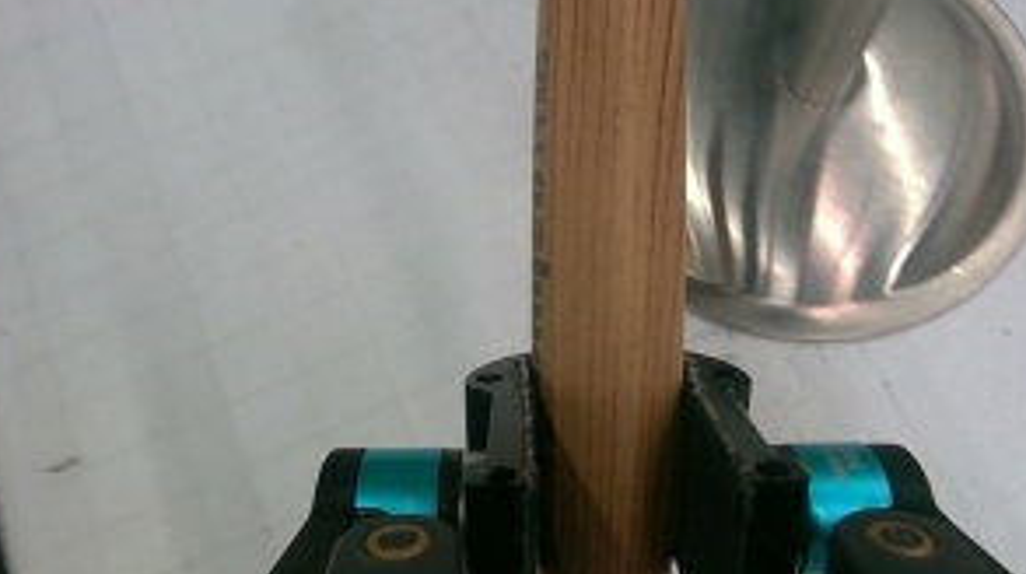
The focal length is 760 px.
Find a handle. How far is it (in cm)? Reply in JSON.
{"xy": [614, 288], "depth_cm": 8.9}
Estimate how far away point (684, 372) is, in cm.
9.7
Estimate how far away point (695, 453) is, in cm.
9.1
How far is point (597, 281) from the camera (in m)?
0.090
